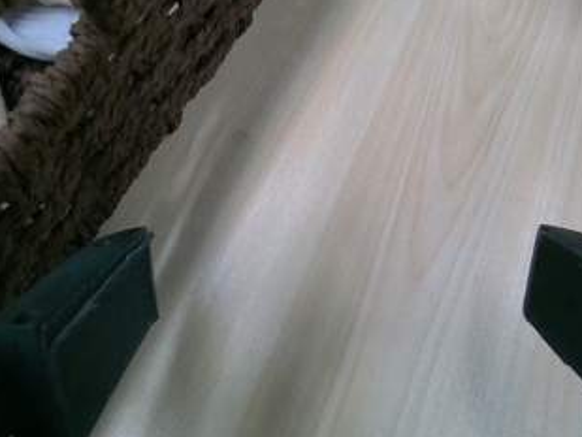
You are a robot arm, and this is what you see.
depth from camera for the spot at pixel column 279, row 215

14.5 cm.

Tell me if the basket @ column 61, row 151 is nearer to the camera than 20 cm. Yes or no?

Yes.

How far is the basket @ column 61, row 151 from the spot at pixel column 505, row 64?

18.1 cm.

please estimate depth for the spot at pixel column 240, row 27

16.2 cm.

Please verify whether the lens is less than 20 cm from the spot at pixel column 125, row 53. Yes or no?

Yes.

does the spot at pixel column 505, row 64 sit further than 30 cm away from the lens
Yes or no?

No.

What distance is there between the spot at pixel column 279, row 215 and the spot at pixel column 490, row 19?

14.2 cm.

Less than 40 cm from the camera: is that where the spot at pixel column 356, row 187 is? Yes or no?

Yes.

